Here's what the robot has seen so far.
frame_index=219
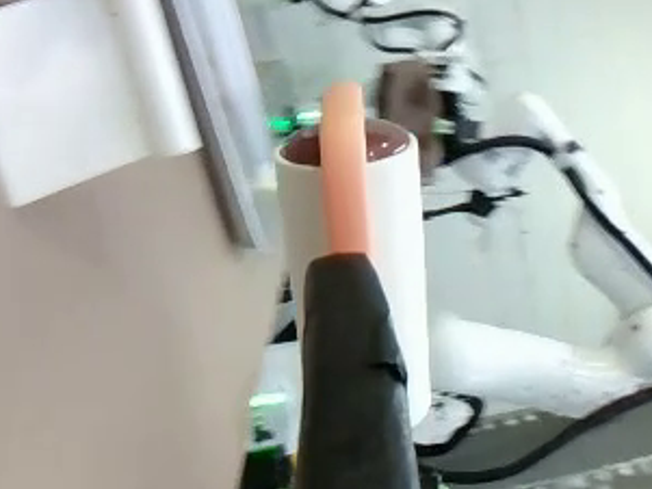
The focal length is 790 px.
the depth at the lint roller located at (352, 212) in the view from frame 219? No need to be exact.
Around 7 inches.

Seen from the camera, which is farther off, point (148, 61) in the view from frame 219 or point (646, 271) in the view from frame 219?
Point (646, 271) in the view from frame 219 is deeper.

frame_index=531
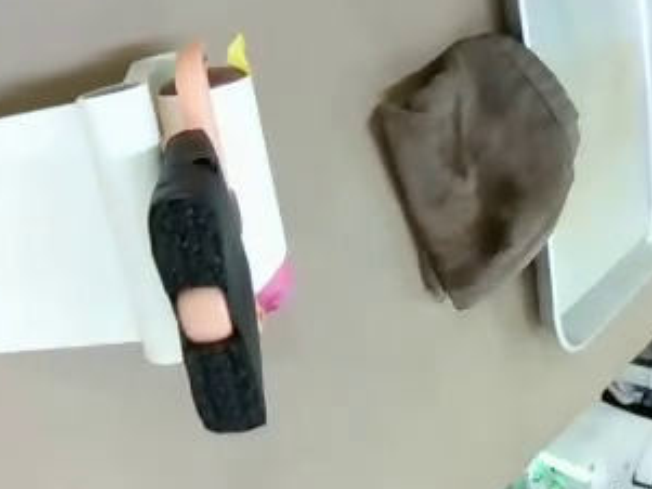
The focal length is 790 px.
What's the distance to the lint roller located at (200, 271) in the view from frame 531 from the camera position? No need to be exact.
Somewhere near 9 inches.

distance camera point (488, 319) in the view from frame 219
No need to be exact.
I'd estimate 165 inches.

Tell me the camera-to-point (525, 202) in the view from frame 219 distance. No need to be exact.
157 inches from the camera.

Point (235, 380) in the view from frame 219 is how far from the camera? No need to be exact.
I'd say 30 inches.

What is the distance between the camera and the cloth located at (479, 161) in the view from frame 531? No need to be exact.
Somewhere near 21 inches.

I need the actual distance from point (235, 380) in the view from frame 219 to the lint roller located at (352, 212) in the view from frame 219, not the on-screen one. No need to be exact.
About 23 inches apart.

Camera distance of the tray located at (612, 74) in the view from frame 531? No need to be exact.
Close to 28 inches.

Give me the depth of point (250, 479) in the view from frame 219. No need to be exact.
The depth is 41 inches.

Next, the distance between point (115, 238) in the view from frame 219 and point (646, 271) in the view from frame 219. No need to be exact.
approx 34 inches

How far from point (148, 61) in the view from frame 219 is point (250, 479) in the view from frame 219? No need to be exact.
Best guess: 30 inches.

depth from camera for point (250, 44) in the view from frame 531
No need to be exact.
Depth: 16 inches.

